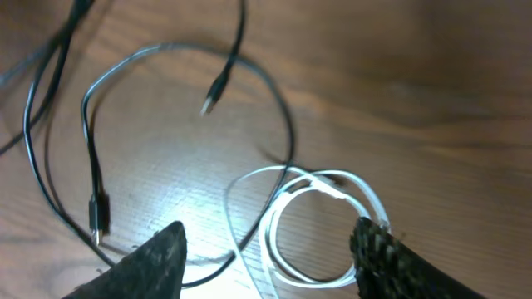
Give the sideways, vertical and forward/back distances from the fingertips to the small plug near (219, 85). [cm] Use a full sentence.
In the end effector's own frame, reaching the small plug near (219, 85) takes a move of 4.1 centimeters left, 2.2 centimeters up and 17.1 centimeters forward.
